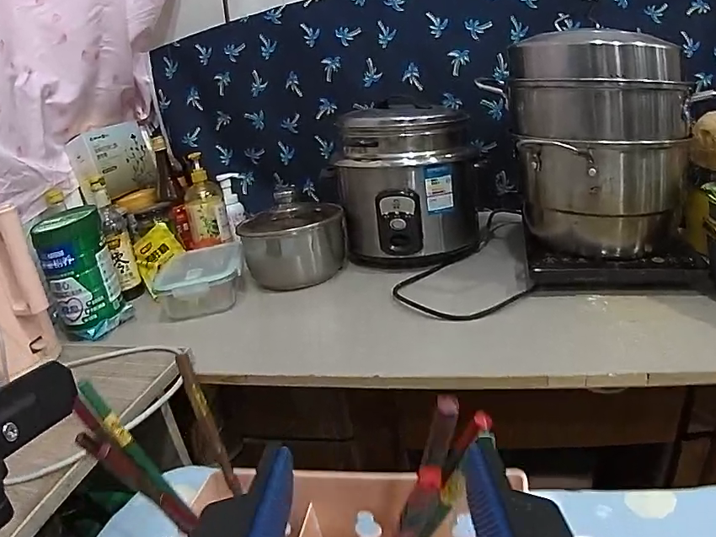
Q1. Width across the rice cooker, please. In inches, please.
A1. 8.8in

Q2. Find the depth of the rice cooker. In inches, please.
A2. 31.2in

